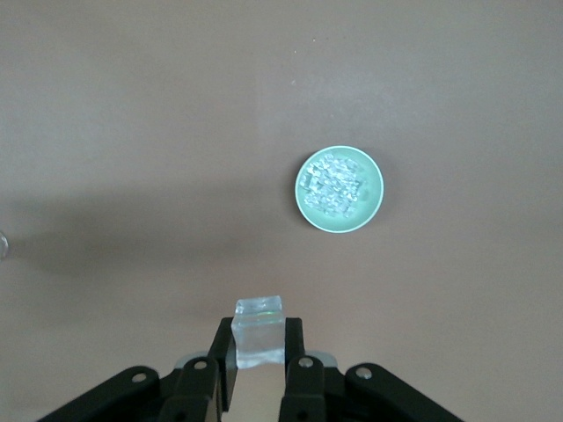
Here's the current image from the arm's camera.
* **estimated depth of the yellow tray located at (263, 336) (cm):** not visible
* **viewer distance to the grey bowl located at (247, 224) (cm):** grey bowl not visible
